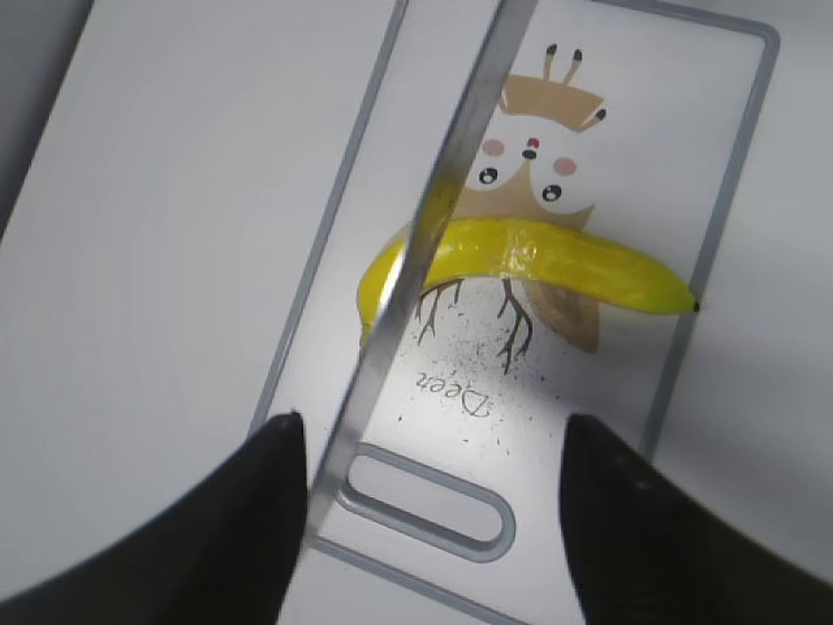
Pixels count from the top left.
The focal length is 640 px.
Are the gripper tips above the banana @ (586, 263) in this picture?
no
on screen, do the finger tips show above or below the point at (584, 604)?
above
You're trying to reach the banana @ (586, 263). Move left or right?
right
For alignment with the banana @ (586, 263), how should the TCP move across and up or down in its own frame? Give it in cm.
right 8.3 cm, down 3.0 cm
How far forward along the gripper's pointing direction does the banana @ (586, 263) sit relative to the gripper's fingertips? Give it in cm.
21.8 cm
